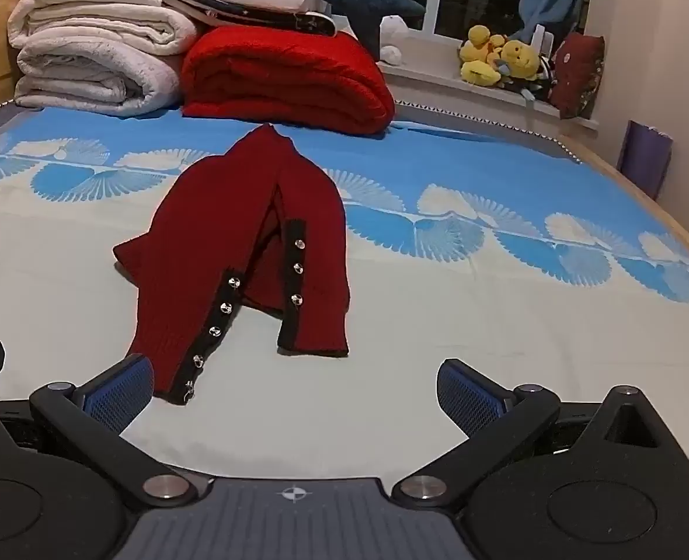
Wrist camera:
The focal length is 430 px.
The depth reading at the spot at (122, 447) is 6.2 centimetres.
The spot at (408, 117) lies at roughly 143.0 centimetres from the camera.
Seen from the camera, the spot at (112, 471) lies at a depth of 5.6 centimetres.
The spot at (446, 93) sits 159.5 centimetres from the camera.
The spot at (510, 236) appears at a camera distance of 79.3 centimetres.
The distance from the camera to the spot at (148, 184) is 71.6 centimetres.
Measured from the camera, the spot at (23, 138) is 80.6 centimetres away.
